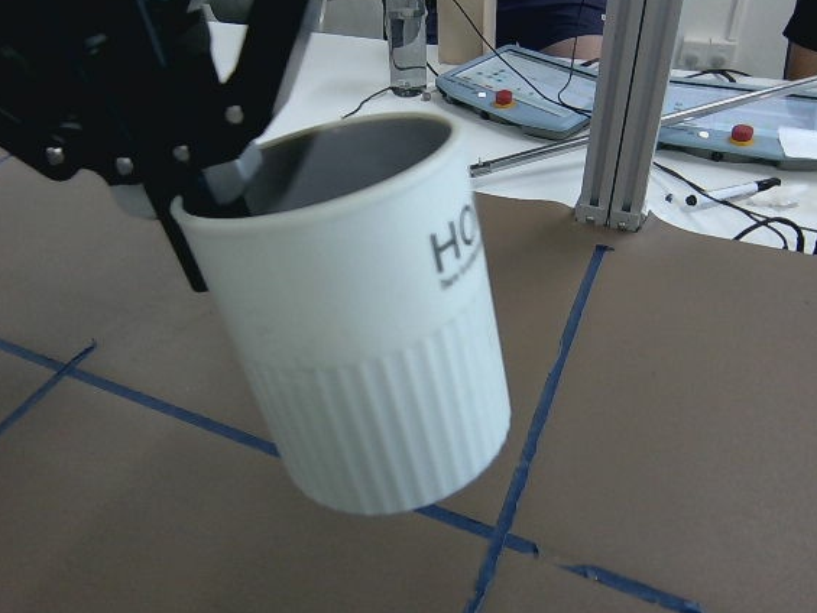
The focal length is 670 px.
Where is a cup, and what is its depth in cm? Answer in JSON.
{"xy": [349, 288], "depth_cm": 19.8}
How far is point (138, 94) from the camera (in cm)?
18.7
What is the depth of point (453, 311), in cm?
21.5
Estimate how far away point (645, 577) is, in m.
0.416
